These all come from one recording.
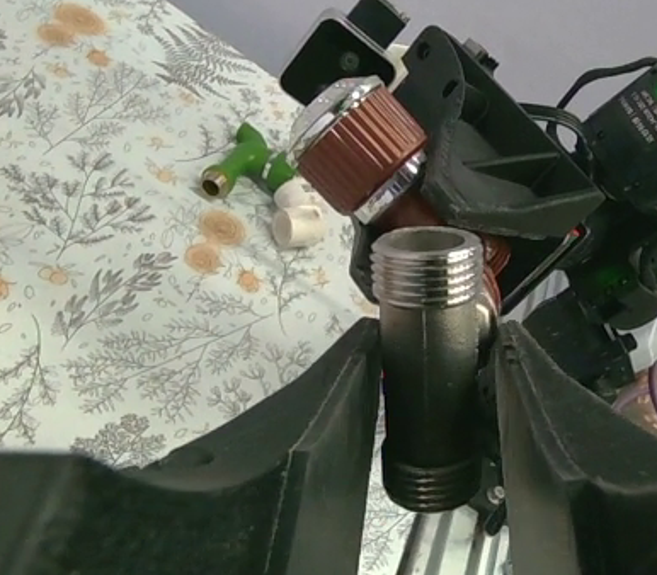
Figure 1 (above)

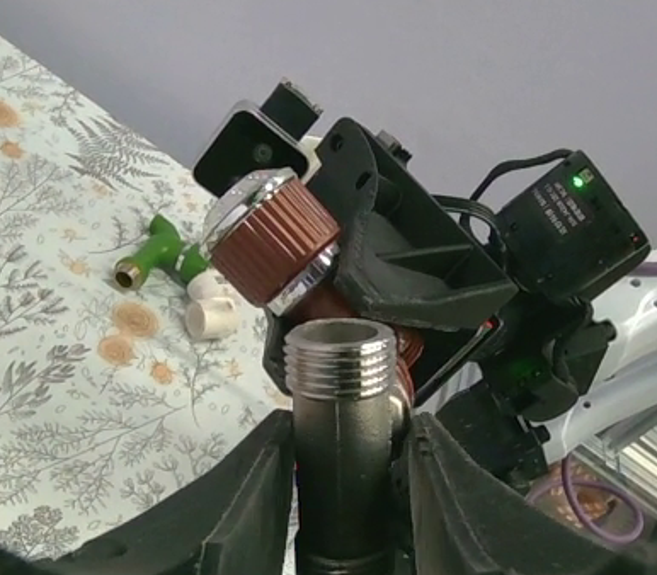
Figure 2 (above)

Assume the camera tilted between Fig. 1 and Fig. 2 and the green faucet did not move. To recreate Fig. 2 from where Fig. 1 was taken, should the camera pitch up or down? Up
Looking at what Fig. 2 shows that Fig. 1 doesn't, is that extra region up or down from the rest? Up
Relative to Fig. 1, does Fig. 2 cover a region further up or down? Up
